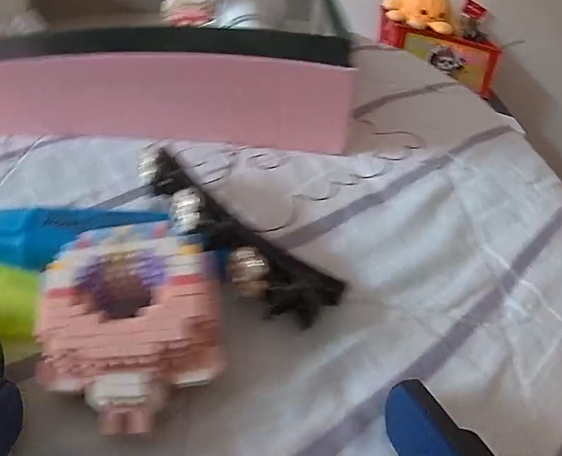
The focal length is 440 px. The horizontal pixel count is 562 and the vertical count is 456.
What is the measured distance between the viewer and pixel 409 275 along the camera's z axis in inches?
6.16

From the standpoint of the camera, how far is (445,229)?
0.588ft

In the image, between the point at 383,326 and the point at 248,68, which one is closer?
the point at 383,326

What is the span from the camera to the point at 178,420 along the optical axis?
0.107 m

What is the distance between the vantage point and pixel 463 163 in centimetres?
22.2

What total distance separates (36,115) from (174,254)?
143 mm

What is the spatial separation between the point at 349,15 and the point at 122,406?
1351 millimetres

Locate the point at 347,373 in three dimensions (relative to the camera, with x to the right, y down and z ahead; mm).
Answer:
(21, 43, 123)

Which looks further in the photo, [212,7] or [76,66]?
[212,7]

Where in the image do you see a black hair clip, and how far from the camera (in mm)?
[245, 237], 139 mm

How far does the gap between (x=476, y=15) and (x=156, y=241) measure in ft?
4.588

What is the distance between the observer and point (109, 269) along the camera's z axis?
0.369 feet

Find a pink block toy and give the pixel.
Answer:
[132,321]

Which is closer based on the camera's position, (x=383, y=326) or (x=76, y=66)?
(x=383, y=326)

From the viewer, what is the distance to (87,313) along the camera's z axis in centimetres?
10.3

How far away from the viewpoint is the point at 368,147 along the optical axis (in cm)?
22.3

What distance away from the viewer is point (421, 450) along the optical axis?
0.294 ft

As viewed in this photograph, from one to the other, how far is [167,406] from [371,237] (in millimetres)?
100

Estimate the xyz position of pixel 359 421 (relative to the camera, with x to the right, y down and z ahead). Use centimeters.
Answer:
(2.4, 5.3, 11.2)
